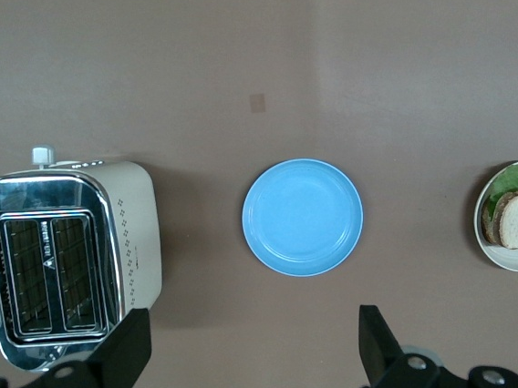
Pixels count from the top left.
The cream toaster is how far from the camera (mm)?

424 millimetres.

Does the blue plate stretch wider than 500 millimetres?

No.

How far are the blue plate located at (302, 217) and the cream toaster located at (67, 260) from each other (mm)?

345 millimetres.

